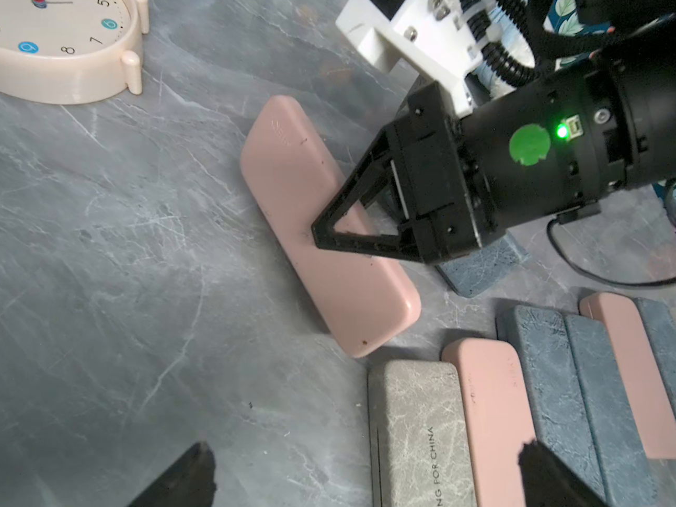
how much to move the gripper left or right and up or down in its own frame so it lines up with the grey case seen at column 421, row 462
The gripper should go 31 millimetres right and 132 millimetres down.
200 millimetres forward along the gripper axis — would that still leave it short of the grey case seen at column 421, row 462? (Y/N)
N
